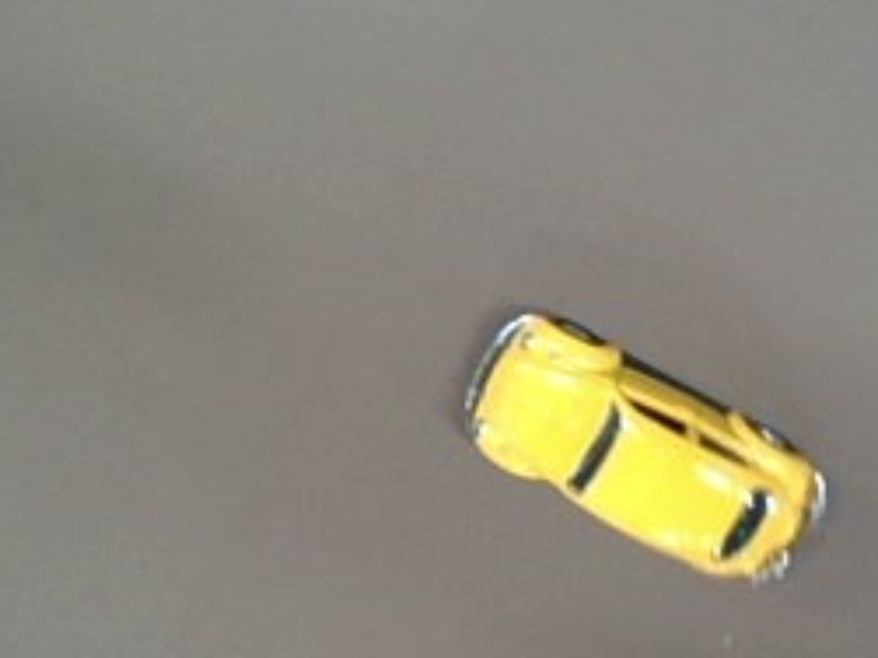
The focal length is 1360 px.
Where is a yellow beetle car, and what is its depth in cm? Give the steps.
Location: (701, 481)
Endpoints: (480, 364), (800, 536)
Size in pixels = sqrt((800 - 480)^2 + (536 - 364)^2) = 363 px
Physical size ≈ 10.9 cm
Distance from the camera = focal length * physical size / size in pixels = 1360 * 10.9 / 363 = 40.8 cm
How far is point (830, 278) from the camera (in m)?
0.400
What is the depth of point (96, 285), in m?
0.415
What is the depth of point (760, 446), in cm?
40.5
